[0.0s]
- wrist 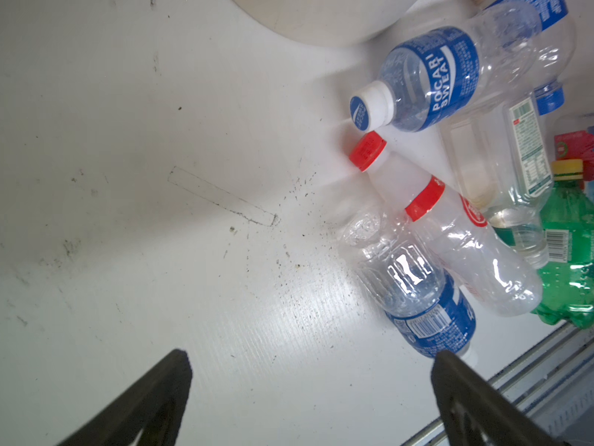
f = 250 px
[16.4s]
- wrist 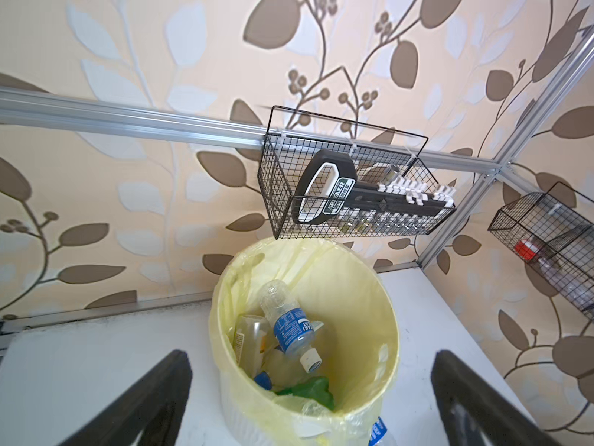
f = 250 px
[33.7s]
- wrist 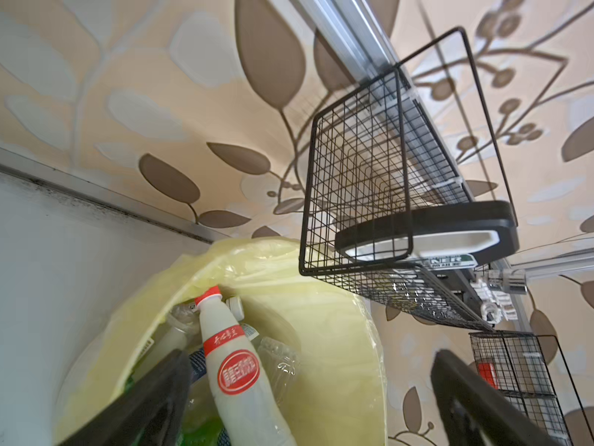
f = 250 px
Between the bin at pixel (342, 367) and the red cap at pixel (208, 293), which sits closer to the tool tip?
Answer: That would be the red cap.
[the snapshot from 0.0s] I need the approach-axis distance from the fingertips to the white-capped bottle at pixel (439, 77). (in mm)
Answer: About 132 mm, forward only.
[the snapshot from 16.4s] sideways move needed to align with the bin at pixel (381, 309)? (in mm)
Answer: Looks like 113 mm right.
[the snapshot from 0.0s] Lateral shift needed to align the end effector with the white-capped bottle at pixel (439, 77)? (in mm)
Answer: 88 mm right to line up with the white-capped bottle at pixel (439, 77).
